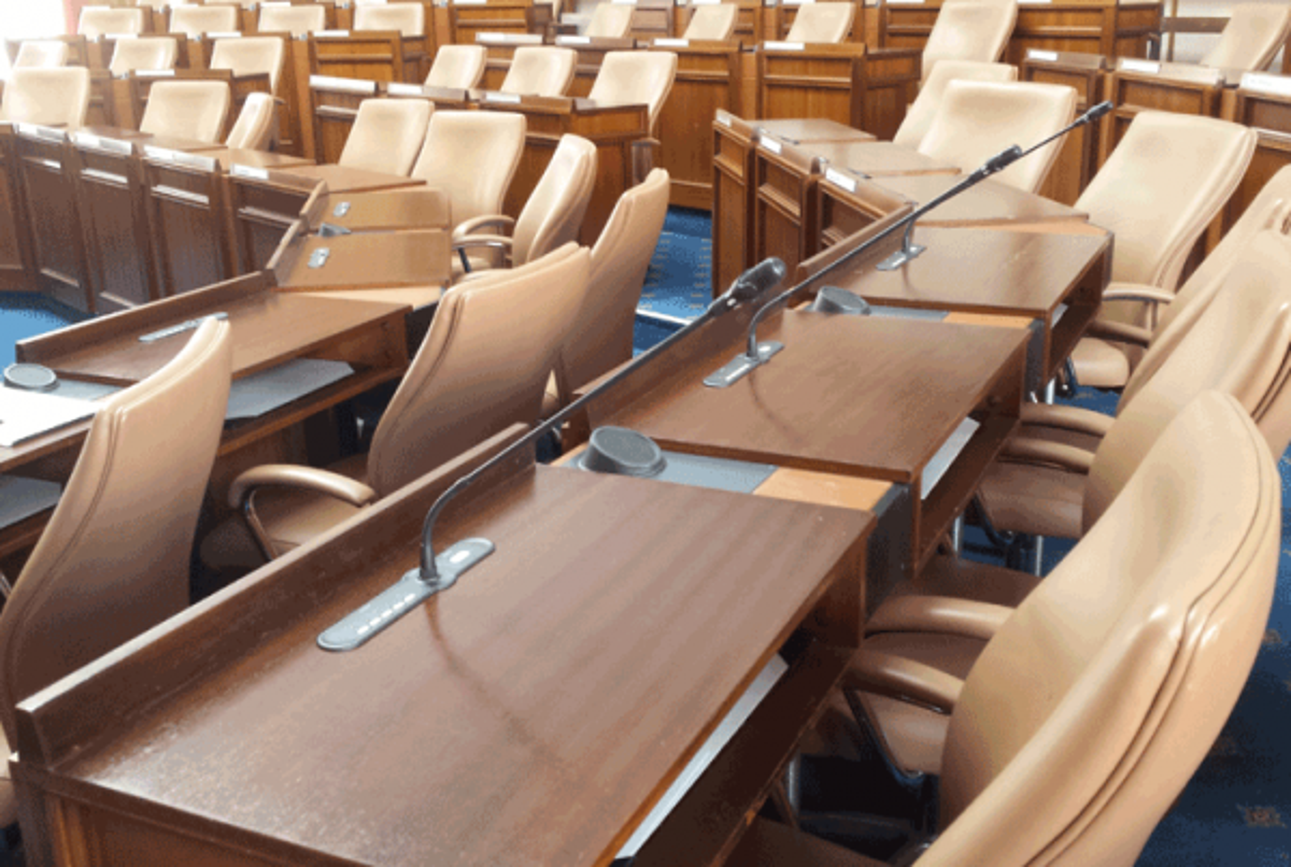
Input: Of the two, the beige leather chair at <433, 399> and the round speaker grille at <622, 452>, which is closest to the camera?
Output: round speaker grille
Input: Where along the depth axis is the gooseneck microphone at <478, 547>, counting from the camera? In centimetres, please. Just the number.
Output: 182.4
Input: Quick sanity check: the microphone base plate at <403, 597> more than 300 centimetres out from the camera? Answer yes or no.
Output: No
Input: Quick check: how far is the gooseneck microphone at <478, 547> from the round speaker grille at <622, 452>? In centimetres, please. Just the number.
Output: 26.1
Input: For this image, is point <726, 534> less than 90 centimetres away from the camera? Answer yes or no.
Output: No
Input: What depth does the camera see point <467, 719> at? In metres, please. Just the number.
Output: 1.570
